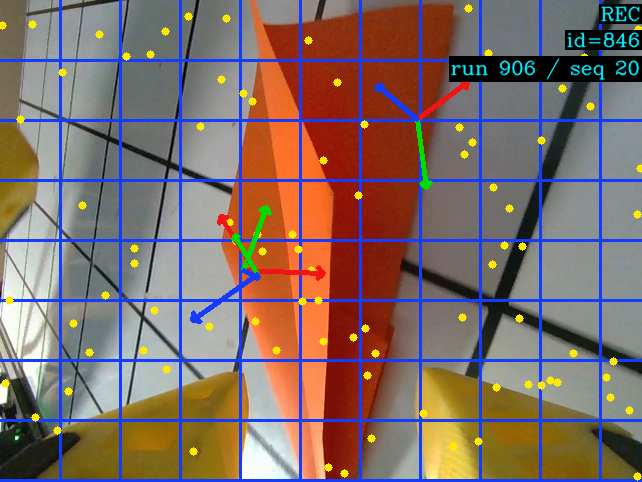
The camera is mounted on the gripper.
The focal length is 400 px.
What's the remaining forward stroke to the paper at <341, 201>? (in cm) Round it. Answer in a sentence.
The forward offset of the paper at <341, 201> from the gripper's fingertips along the gripper's pointing direction is 7 centimetres.
